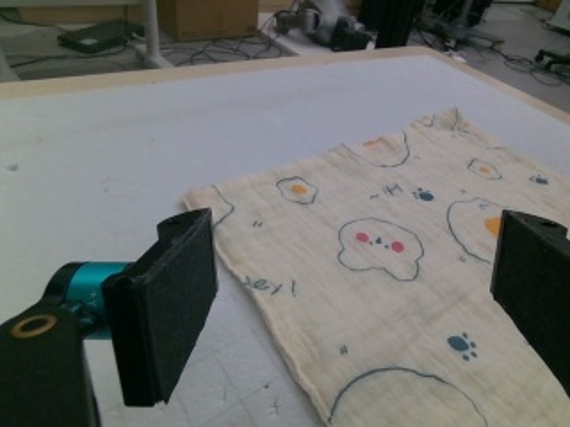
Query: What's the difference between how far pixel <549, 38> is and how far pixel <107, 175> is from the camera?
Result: 136.6 in
